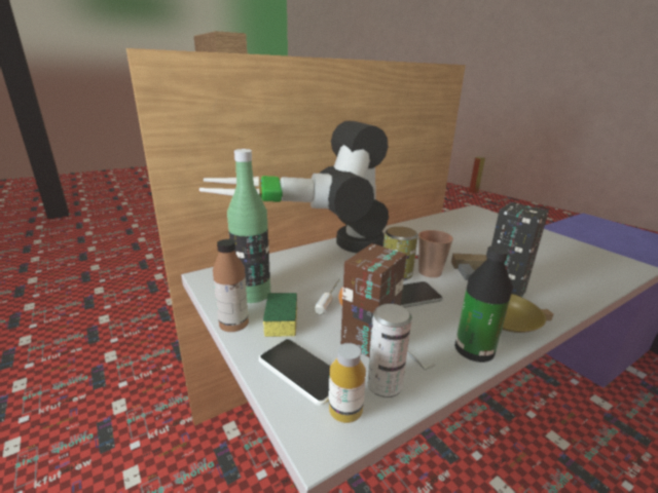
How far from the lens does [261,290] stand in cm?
76.7

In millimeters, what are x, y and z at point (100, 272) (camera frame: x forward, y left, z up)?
(2150, 1306, -150)

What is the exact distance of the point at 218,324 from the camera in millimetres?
705

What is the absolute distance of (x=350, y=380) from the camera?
18.99 inches

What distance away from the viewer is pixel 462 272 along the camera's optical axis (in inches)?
35.31

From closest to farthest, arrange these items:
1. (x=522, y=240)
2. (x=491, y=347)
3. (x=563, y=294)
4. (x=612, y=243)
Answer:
(x=491, y=347) → (x=522, y=240) → (x=563, y=294) → (x=612, y=243)

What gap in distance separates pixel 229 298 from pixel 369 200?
374 millimetres

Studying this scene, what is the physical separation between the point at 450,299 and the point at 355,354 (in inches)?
15.40

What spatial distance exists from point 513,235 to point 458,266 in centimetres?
19.6

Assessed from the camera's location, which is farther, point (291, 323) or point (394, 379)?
point (291, 323)

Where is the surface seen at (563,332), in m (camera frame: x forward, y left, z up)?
(0.710, -0.443, -0.162)

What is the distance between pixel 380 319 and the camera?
50.6 cm

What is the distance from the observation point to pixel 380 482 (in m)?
1.088

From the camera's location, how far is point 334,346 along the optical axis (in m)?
0.655

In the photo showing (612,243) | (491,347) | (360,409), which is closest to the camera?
(360,409)

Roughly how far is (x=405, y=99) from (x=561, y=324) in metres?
0.825

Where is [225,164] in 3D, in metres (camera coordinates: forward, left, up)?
(0.981, 0.269, 0.213)

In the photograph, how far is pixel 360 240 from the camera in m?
0.984

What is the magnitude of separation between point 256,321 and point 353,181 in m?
0.350

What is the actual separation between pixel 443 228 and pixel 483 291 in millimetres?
619

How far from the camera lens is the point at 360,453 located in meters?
0.472

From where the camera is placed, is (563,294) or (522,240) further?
(563,294)

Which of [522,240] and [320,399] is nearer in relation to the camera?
[320,399]
